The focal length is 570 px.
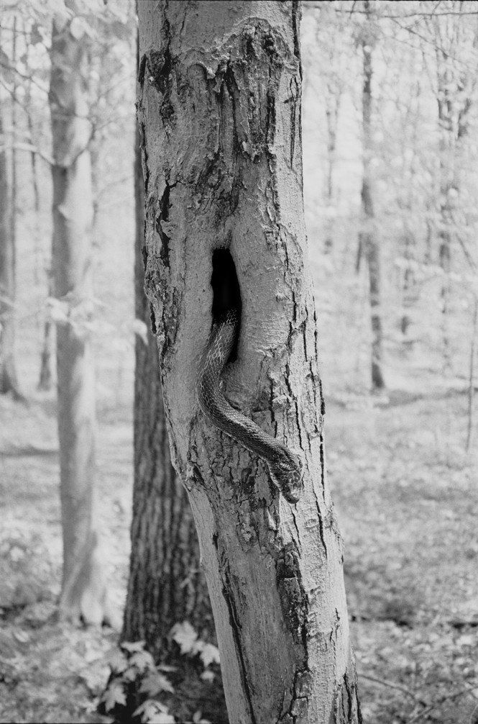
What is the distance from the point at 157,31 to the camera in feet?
5.00

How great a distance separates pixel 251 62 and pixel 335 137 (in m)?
7.47

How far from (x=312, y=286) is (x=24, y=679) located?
3889 millimetres

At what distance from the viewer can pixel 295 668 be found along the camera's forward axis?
173cm

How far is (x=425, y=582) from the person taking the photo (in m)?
4.77

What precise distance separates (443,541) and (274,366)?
15.1ft

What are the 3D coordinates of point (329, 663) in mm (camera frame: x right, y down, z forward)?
(282, 939, 1787)

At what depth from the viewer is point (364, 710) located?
126 inches

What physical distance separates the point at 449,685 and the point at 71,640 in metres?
3.09

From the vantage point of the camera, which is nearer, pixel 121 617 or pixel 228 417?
pixel 228 417

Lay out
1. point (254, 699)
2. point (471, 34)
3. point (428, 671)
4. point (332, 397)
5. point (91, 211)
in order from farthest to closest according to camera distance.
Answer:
point (332, 397) > point (91, 211) > point (471, 34) > point (428, 671) > point (254, 699)

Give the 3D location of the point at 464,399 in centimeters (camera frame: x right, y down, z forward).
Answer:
(408, 67, 1038)

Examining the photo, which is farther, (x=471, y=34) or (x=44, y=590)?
(x=44, y=590)

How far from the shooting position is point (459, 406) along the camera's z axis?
988 centimetres

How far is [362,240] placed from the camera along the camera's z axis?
47.7 ft

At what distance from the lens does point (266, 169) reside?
1.53 m

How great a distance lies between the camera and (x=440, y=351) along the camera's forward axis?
11.5 metres

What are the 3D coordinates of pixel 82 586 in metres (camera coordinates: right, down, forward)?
(-1.42, 2.03, 5.19)

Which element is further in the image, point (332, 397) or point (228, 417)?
point (332, 397)

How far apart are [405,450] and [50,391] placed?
34.1 feet

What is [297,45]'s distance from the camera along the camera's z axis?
157 cm

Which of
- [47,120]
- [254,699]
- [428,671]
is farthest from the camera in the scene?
[47,120]

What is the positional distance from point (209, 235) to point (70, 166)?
3.72m
